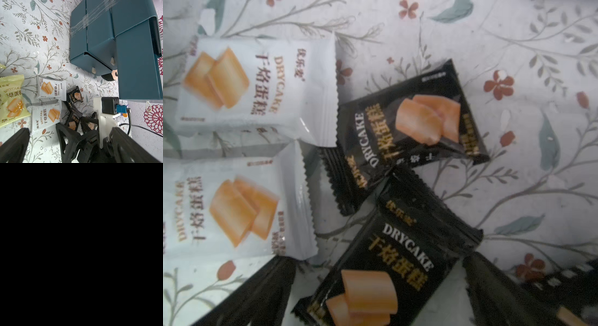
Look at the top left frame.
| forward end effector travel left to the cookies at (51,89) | 0.134 metres |
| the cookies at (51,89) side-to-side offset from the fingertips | 0.052 metres left |
